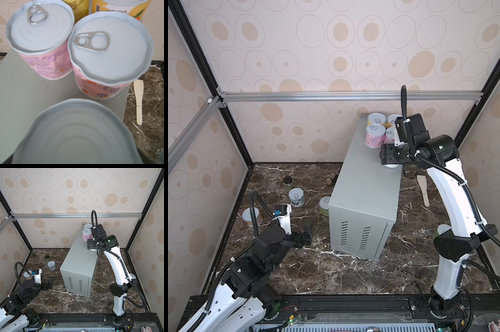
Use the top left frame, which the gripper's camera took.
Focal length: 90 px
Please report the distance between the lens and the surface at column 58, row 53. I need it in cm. The camera is 9.5 cm from the surface at column 58, row 53.
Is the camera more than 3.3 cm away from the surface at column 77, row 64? Yes.
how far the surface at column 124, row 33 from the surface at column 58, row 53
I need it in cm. It comes to 6.7 cm.
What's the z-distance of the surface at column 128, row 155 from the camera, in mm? The surface at column 128, row 155 sits about 63 mm away.
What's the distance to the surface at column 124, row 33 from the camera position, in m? Roughly 0.088 m from the viewpoint.
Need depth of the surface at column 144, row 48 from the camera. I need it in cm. Roughly 8.2 cm from the viewpoint.
